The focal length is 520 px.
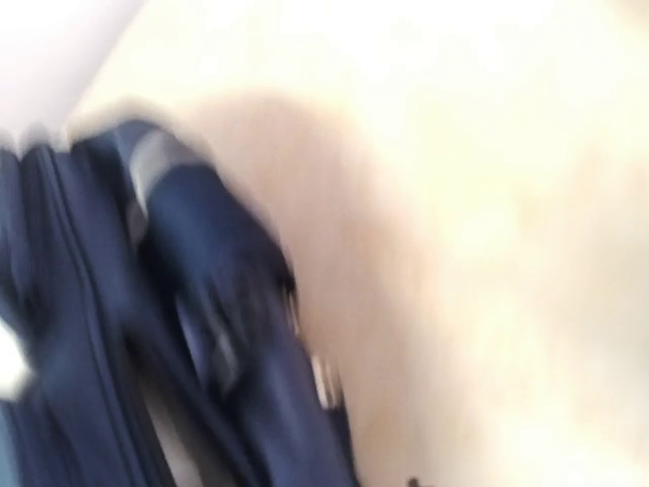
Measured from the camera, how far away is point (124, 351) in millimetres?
187

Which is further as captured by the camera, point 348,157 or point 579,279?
point 348,157

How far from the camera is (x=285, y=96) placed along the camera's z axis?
0.342m

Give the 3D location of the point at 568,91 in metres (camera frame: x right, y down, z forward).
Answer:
(0.112, -0.068, 0.215)

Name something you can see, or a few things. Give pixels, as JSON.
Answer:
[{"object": "bag", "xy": [203, 335]}]

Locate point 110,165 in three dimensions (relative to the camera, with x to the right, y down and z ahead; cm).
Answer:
(-11.1, -4.1, 26.1)

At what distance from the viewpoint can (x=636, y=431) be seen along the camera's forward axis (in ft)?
0.495

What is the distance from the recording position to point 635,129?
0.189 m

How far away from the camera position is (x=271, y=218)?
300mm

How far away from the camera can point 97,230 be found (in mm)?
228

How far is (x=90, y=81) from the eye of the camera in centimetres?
65.8

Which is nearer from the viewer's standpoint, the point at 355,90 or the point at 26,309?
the point at 26,309

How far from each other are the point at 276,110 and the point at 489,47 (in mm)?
149

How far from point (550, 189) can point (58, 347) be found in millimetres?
207

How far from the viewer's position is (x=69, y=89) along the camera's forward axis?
643 mm

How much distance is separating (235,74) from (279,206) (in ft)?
0.507

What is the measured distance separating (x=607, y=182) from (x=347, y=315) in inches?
5.04

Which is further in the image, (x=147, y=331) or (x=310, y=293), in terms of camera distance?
(x=310, y=293)
